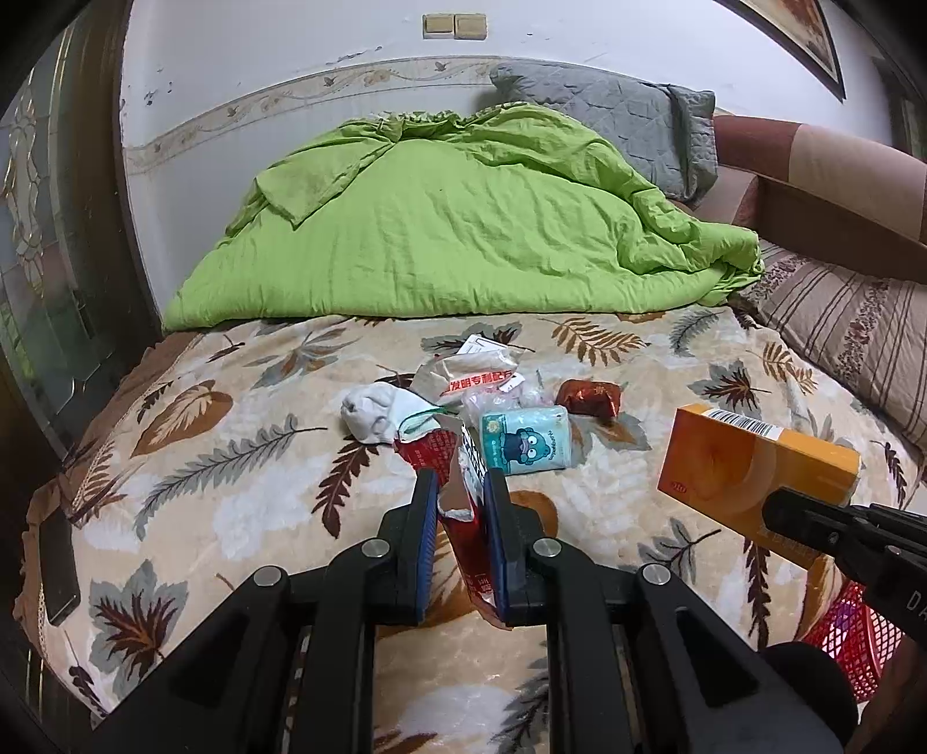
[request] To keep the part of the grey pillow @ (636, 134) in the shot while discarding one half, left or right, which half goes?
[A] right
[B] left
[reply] B
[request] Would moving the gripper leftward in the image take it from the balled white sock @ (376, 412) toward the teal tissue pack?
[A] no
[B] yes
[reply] A
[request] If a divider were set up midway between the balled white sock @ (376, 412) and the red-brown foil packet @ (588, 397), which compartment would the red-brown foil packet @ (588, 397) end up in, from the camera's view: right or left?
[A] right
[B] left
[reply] A
